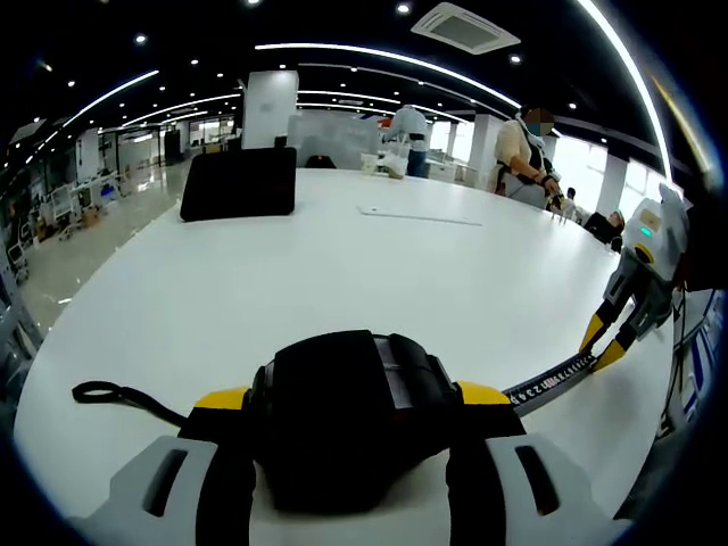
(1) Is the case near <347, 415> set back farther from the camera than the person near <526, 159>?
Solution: no
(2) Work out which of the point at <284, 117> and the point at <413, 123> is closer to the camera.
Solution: The point at <413, 123> is in front.
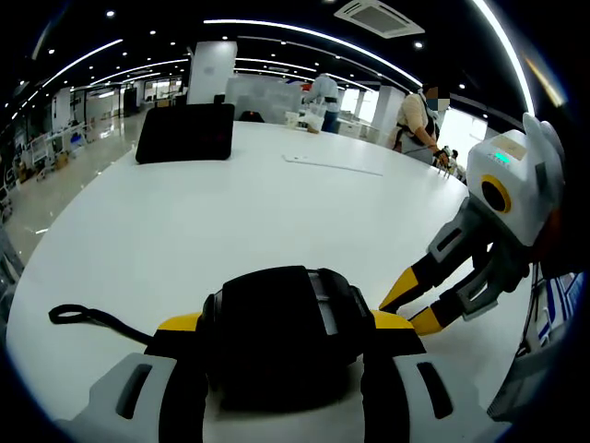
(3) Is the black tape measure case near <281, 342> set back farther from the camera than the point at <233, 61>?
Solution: no
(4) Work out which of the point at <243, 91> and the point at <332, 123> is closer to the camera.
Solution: The point at <243, 91> is in front.
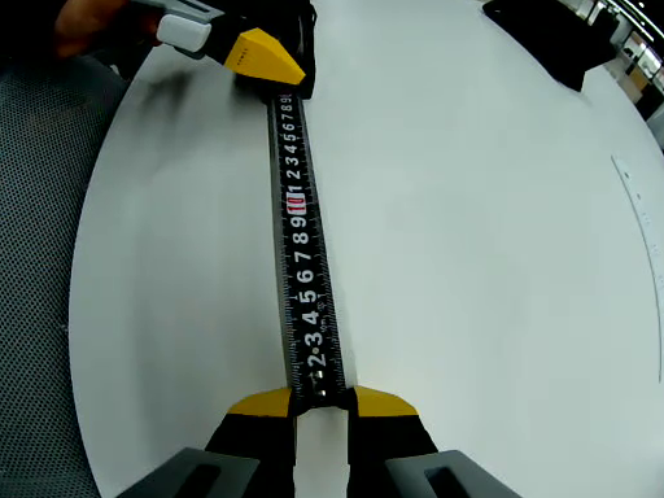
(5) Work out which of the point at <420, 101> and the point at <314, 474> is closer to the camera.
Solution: The point at <314, 474> is in front.
